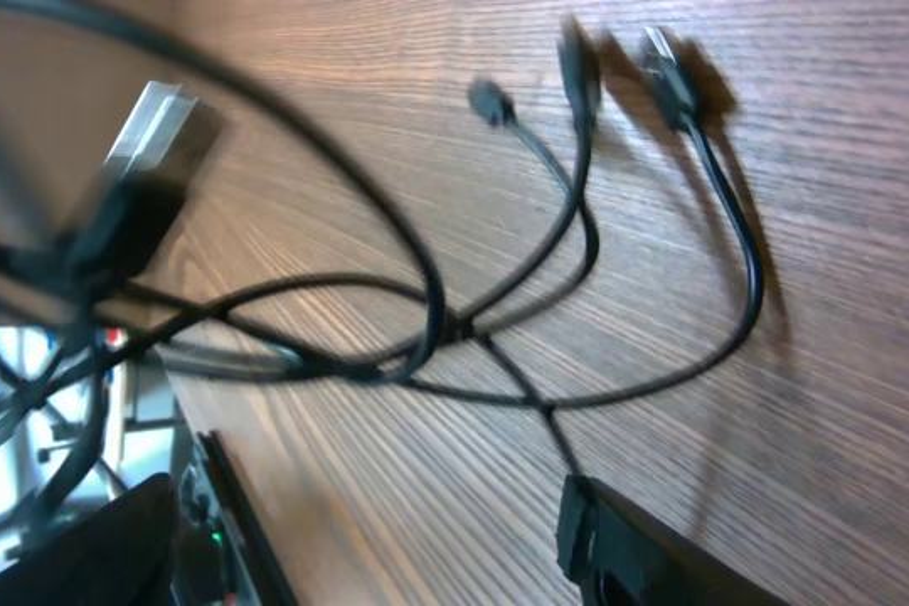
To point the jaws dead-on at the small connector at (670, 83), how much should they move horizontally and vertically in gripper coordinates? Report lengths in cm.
It's 8.5 cm to the right and 6.3 cm up in the gripper's frame.
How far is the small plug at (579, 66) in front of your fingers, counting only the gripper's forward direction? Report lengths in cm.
12.8 cm ahead.
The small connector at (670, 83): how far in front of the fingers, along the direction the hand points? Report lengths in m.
Something like 0.100 m.
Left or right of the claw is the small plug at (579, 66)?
Pretty sure it's right.
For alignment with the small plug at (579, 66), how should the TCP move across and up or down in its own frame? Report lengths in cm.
The sideways and vertical offset from the gripper's axis to the small plug at (579, 66) is 6.7 cm to the right and 6.7 cm up.
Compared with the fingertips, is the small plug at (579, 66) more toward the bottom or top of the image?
The small plug at (579, 66) is nearer the top of the image than the fingertips.
